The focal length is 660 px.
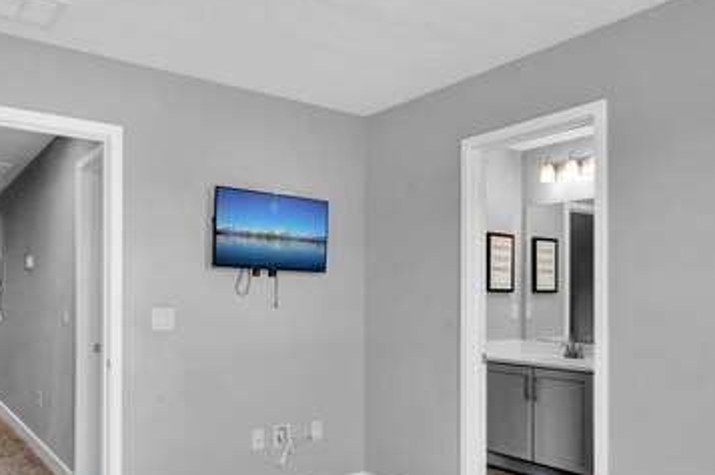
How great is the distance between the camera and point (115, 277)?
3.43 metres

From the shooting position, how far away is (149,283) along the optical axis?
355 centimetres

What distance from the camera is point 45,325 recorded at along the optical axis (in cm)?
516

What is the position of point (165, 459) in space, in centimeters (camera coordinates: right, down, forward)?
(-106, 123, 353)

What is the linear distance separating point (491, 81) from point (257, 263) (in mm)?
1681

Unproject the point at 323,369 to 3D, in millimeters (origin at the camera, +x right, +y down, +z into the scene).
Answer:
(-226, 869, 4238)

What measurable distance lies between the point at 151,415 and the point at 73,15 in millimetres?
2027

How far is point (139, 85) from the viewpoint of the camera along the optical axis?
359 cm

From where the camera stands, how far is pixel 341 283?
4363mm

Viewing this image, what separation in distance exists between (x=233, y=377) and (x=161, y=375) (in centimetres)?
45

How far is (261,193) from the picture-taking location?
3.95 metres

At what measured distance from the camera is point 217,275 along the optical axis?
3.82m

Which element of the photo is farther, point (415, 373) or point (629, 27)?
point (415, 373)

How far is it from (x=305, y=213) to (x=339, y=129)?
2.25 feet

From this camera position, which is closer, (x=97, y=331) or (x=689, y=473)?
(x=689, y=473)

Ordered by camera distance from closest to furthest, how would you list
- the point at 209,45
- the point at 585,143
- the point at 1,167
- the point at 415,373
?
the point at 209,45 < the point at 415,373 < the point at 585,143 < the point at 1,167

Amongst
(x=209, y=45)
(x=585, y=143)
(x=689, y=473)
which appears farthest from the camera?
(x=585, y=143)

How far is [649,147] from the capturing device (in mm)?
2906

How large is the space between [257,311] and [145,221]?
0.87 metres

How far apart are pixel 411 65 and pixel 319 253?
128cm

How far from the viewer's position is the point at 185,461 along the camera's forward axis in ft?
11.8

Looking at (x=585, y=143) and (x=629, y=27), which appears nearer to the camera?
(x=629, y=27)

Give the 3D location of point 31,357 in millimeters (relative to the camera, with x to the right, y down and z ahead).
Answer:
(-2843, 1050, 5595)
